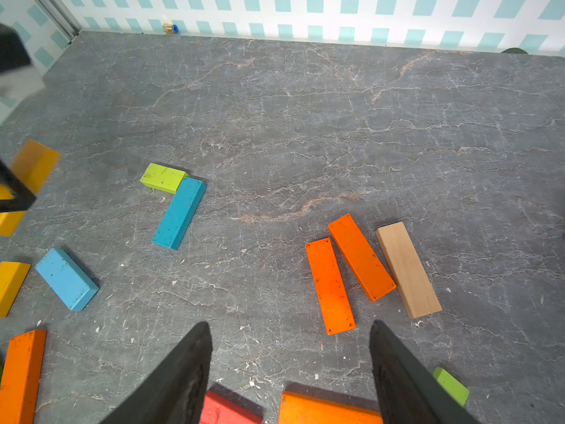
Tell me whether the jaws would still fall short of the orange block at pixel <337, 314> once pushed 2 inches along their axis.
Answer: Yep
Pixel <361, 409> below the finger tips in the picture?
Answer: Yep.
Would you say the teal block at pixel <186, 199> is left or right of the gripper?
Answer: The teal block at pixel <186, 199>? left.
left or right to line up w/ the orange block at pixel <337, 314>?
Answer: Right.
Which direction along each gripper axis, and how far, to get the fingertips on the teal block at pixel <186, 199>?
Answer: In the end effector's frame, the offset from the fingertips to the teal block at pixel <186, 199> is 14.0 centimetres to the left, 4.6 centimetres down and 22.2 centimetres forward.
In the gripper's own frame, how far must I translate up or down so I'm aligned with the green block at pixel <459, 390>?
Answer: In the tool frame, the vertical correction needed to align with the green block at pixel <459, 390> is 14.0 centimetres down.
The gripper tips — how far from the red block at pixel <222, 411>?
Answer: 18.6 centimetres in a straight line.
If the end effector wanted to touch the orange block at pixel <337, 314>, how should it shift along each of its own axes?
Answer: Move 4.6 centimetres to the right, 11.1 centimetres down and 10.7 centimetres forward.
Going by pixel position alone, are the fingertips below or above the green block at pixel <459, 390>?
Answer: The fingertips appear above the green block at pixel <459, 390> in the picture.
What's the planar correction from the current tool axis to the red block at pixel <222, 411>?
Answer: The sideways and vertical offset from the gripper's axis to the red block at pixel <222, 411> is 6.3 centimetres to the left and 16.6 centimetres down.
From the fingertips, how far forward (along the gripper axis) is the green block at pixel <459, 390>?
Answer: Still 5.7 centimetres.
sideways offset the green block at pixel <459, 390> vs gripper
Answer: Approximately 14.8 centimetres to the right.
